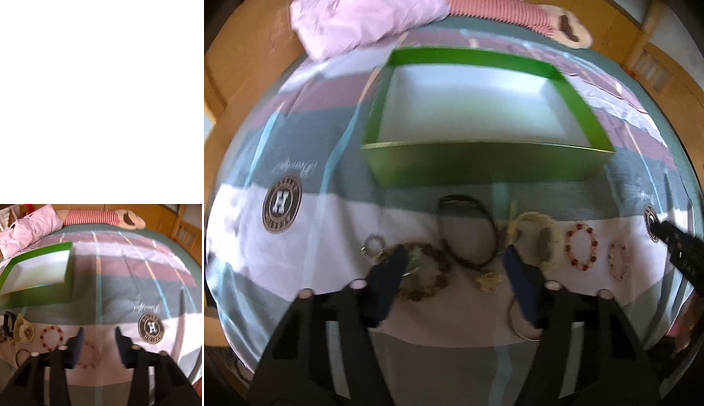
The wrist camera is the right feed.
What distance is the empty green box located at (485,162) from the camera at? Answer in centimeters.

17.4 centimeters

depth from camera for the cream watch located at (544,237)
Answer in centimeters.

18.3 centimeters

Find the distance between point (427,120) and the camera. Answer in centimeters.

24.5 centimeters

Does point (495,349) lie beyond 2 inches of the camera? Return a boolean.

True

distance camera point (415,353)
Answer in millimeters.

133 millimeters

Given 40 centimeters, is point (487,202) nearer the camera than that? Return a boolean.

True

